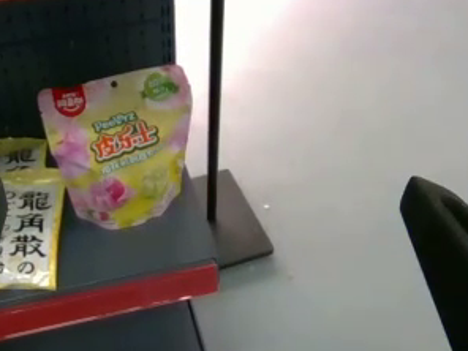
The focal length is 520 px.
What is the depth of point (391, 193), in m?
1.402
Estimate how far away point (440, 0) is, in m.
1.926
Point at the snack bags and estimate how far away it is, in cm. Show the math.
Position in the image: (116, 143)
Opposite edges: (58, 164), (186, 138)
Apparent size = sqrt((186 - 58)^2 + (164 - 138)^2) = 131 px
True size: about 16.0 cm
Distance = focal length * true size / apparent size = 520 * 16.0 / 131 = 63.5 cm
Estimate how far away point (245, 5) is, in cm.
187.0
